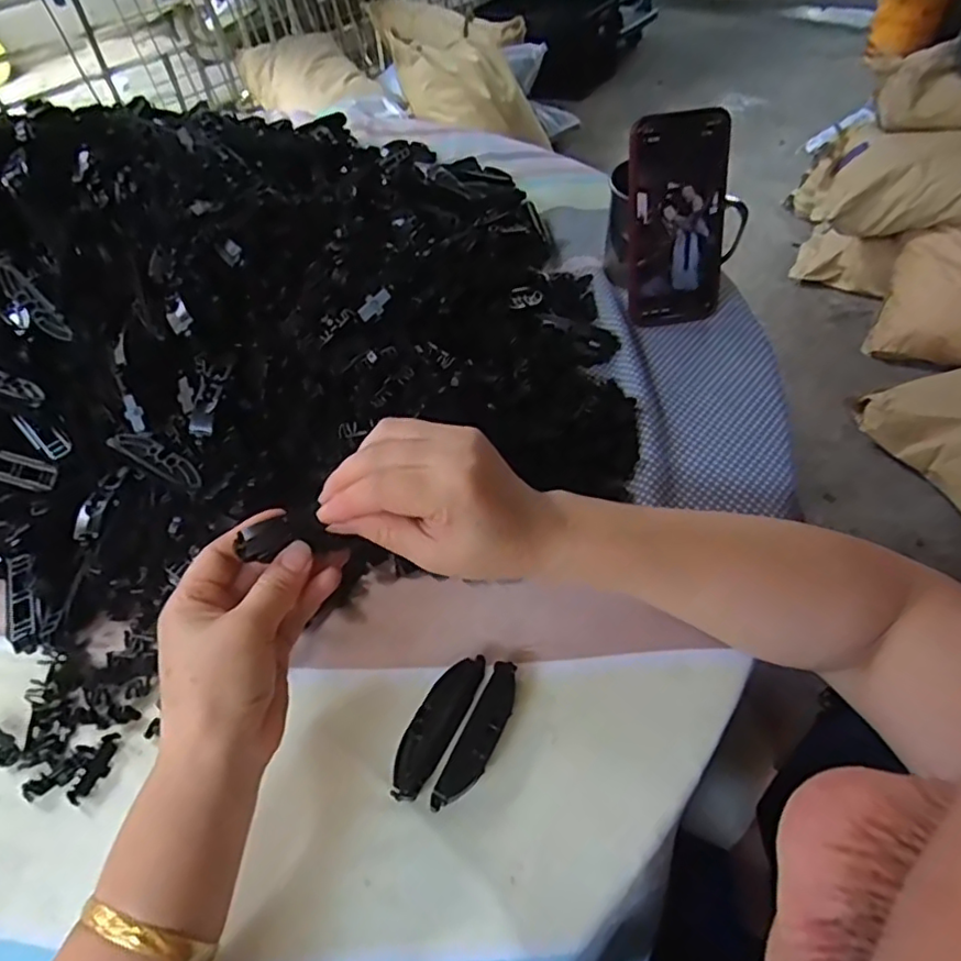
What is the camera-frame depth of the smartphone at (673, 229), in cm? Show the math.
Opposite edges: (678, 111), (678, 321)
Actual span parallel to the image plane ≈ 16.7 cm
Span in the image = 321 − 111 = 210 px
Focal length ≈ 660 px
Depth = focal length × actual span ÷ span in the image = 660 × 16.7 ÷ 210 = 52.5 cm
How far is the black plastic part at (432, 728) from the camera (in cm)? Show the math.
Opposite edges: (478, 655), (396, 799)
Actual span parallel to the image plane ≈ 8.6 cm
Span in the image = √((478 − 396)² + (799 − 655)²) = 166 px
Depth = focal length × actual span ÷ span in the image = 660 × 8.6 ÷ 166 = 34.2 cm
